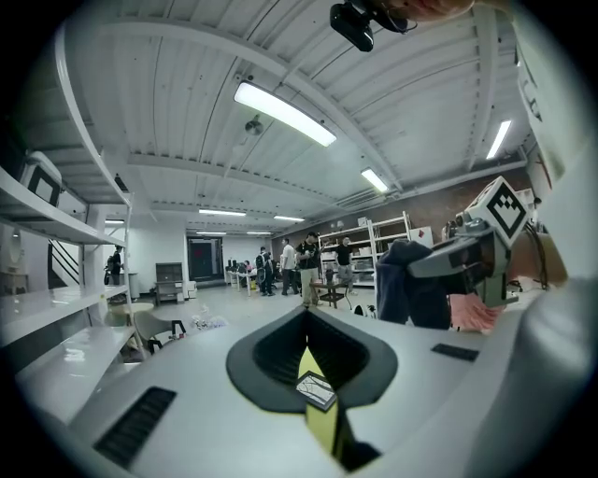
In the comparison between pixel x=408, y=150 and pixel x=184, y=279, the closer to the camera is pixel x=408, y=150.
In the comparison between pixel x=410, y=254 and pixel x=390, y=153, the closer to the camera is pixel x=410, y=254.
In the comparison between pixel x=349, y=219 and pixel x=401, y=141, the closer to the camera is pixel x=401, y=141.
